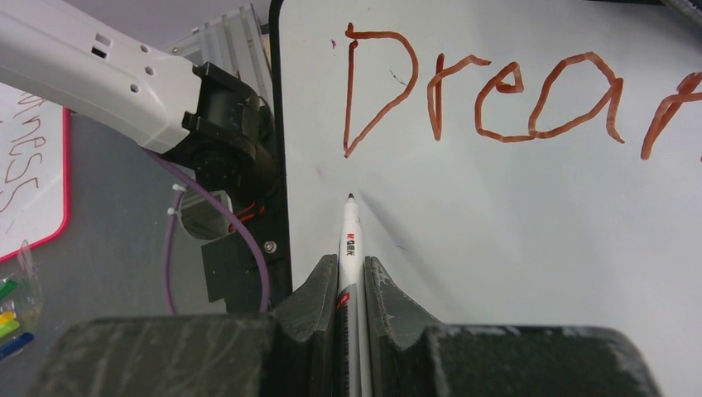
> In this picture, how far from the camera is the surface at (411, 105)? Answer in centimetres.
17.7 centimetres
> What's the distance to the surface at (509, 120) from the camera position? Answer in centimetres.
16.0 centimetres
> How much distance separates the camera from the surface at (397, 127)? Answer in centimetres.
18.5 centimetres
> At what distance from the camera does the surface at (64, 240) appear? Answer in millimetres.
457 millimetres
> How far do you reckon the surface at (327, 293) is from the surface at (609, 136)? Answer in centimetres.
13.2 centimetres
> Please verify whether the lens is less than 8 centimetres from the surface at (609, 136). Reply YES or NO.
NO
